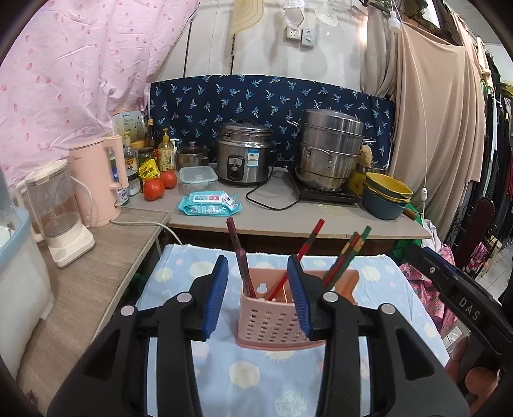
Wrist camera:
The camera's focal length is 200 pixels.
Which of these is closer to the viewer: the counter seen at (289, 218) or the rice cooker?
The counter
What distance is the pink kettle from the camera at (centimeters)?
Approximately 40.3 centimetres
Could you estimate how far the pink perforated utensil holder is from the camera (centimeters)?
Approximately 23.9 centimetres
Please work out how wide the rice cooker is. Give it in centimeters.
Approximately 22.6 centimetres
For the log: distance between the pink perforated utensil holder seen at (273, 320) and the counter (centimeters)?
Approximately 44.0 centimetres
